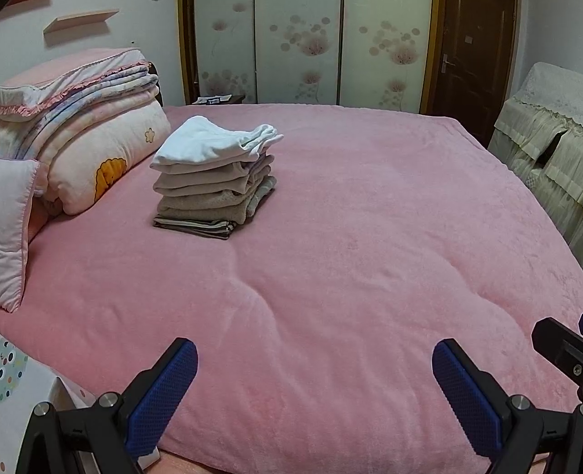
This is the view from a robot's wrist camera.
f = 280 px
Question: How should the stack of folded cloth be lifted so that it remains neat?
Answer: Support it from underneath, keeping it level

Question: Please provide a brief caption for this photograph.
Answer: Folded fabrics on a pink surface

Question: If you stretched a string from the spot at (263, 382) straight to the wide bed at (380, 248), how long would it be?
Answer: 14.7 inches

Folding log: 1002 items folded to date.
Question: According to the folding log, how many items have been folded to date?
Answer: The log records that 1002 items have been folded to date.

Question: Camera distance of the spot at (259, 83)?
Answer: 86.8 inches

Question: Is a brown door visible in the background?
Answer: Yes, at the upper right

